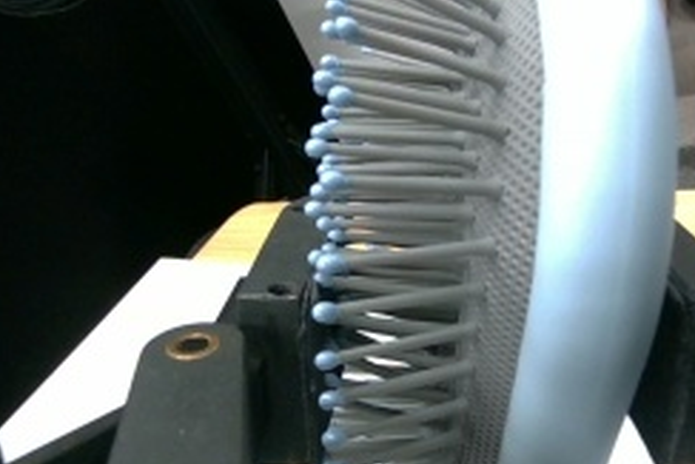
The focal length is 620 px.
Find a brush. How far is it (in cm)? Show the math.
Location: (494, 140)
Edges: (317, 222), (670, 222)
Size in pixels = 670 − 317 = 353 px
Real size ≈ 4.5 cm
Distance = focal length × real size ÷ size in pixels = 620 × 4.5 ÷ 353 = 7.9 cm
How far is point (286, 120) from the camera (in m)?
1.501
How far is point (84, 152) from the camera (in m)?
1.284
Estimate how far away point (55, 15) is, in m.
1.241
